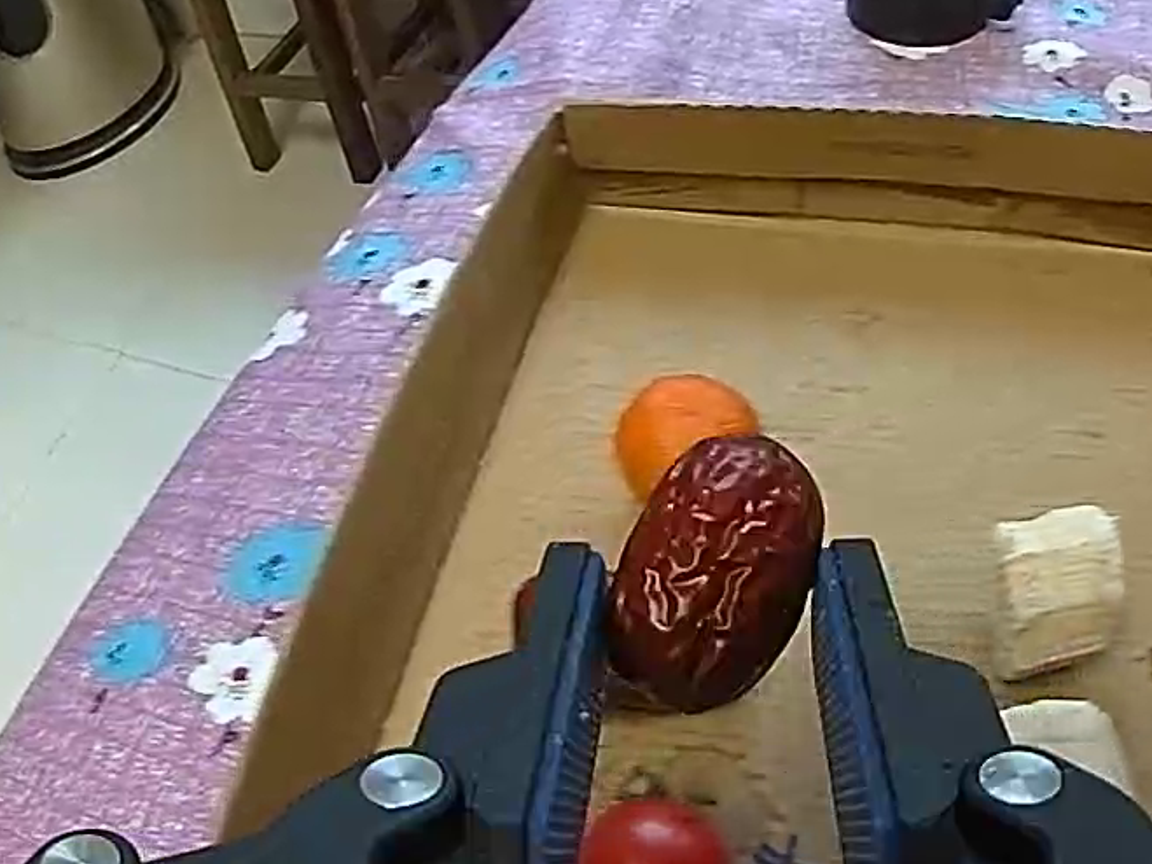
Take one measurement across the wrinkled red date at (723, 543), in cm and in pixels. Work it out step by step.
True size ≈ 3.4 cm
Opposite edges: (672, 714), (756, 433)
Size in the image = √((756 − 672)² + (714 − 433)²) = 293 px
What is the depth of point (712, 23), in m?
0.399
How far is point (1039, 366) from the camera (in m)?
0.275
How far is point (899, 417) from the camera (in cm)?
26.6
